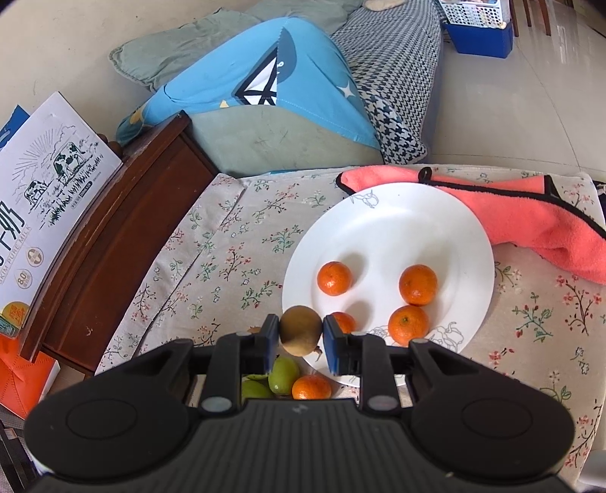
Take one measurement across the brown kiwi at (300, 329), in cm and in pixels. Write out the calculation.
Actual size ≈ 2.6 cm
Edges: (299, 356), (302, 306)
Size in pixels = √((302 - 299)² + (356 - 306)²) = 50 px
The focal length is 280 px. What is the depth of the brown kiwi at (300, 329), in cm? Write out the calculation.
Depth = focal length × actual size / size in pixels = 280 × 2.6 / 50 = 14.6 cm
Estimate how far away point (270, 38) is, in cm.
27.3
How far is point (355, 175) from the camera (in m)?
0.330
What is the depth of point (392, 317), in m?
0.207
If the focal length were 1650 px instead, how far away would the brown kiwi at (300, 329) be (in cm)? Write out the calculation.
Depth = focal length × actual size / size in pixels = 1650 × 2.6 / 50 = 85.8 cm
